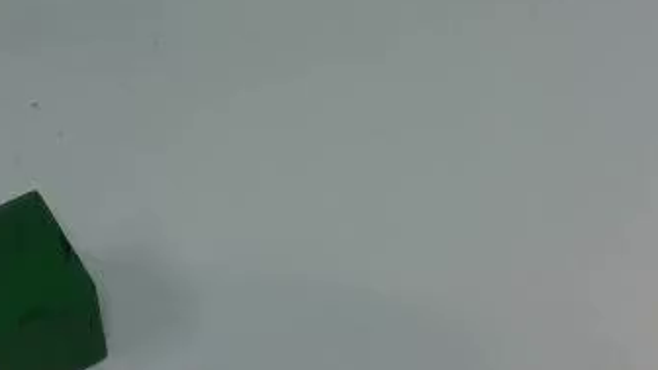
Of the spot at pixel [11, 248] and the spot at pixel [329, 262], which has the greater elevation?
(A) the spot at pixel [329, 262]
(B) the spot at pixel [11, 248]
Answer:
B
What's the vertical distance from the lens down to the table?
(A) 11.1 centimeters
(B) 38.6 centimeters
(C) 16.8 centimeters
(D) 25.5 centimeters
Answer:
B
